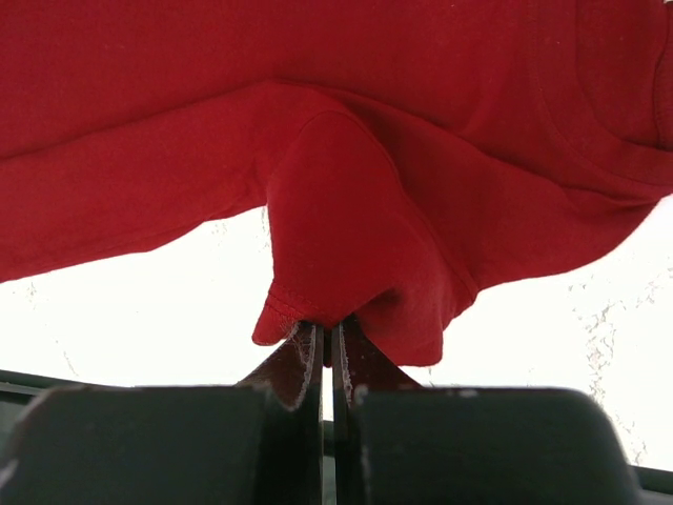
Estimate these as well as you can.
Prompt: Does the surface at 88,339 appear closer to the camera than the surface at 452,287 in this picture? Answer in JSON.
Response: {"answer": false}

Prompt: Tell me the distance from the viewpoint to the surface at 656,247. Report lengths in cm. Answer in JSON.
Response: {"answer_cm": 24.9}

Prompt: Which has the lower depth value, the surface at 200,26 or the surface at 111,291? Answer in JSON.
Response: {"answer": "surface at 200,26"}

Prompt: How far back from the lens is the surface at 408,47? Report lengths in cm. Answer in JSON.
Response: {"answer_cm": 22.9}

Prompt: In this picture, how far from the camera is the surface at 413,92? Report lengths in cm. Answer in JSON.
Response: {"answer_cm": 23.8}

